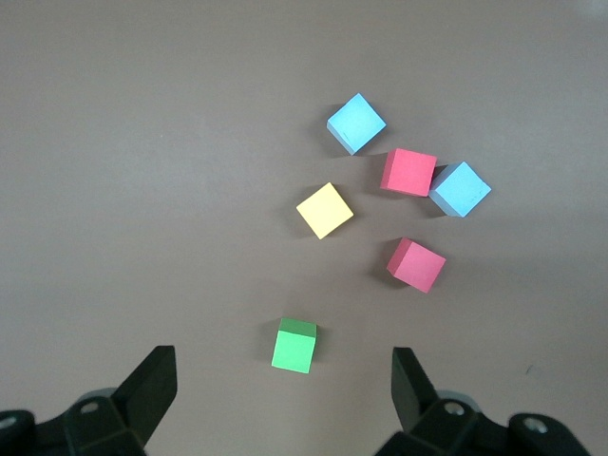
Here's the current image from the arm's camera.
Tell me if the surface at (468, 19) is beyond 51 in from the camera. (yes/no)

no

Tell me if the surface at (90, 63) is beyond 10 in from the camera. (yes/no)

yes

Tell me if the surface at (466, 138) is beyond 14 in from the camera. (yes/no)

yes

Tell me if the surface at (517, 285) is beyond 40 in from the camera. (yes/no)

no

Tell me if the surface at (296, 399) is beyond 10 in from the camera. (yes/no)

yes

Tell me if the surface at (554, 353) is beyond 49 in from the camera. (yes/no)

no

